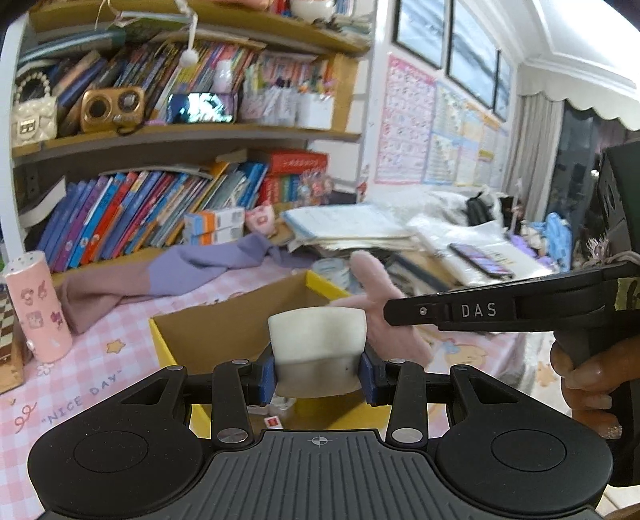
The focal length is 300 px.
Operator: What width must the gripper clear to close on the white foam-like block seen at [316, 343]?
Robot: 39 mm
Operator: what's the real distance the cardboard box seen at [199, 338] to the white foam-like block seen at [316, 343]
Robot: 280 mm
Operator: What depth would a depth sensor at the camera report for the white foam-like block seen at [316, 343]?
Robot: 122 mm
